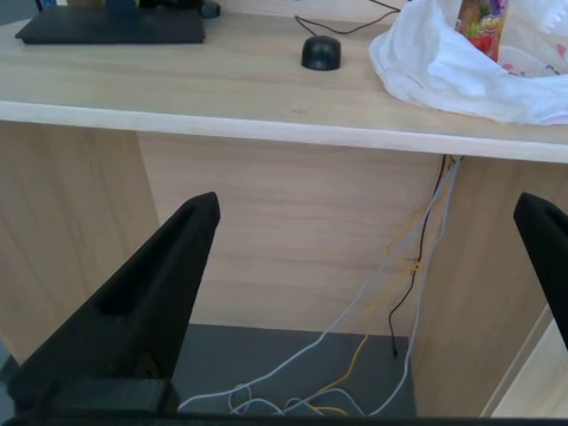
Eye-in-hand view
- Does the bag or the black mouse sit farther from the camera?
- Comparing how far the bag and the black mouse are from the camera, the farther is the black mouse.
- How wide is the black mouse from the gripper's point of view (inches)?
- Width-wise, the black mouse comes in at 1.8 inches.
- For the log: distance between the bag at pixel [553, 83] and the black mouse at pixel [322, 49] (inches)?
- The straight-line distance between the bag at pixel [553, 83] and the black mouse at pixel [322, 49] is 10.7 inches.
